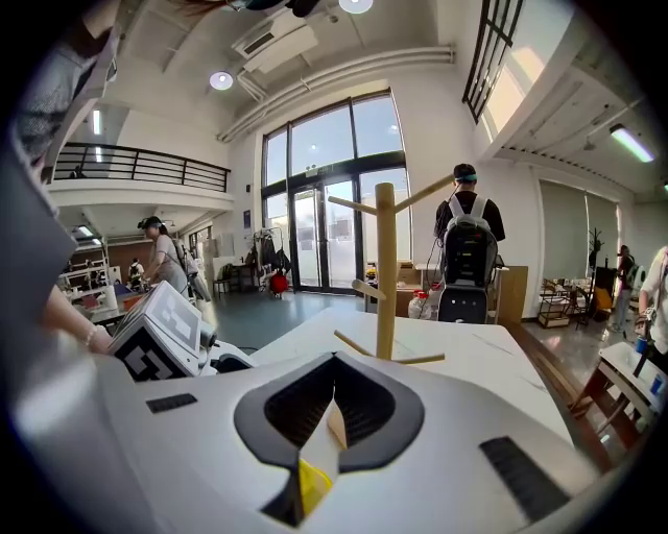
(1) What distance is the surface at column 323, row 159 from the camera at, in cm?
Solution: 299.9 centimetres
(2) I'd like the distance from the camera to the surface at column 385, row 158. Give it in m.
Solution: 2.477 metres
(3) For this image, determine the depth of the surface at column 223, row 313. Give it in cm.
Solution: 263.5 centimetres
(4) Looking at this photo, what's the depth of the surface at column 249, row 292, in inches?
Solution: 154.3 inches
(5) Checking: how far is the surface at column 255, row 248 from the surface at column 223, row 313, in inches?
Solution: 68.9 inches
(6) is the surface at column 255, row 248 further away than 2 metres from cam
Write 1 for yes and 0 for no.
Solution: 1
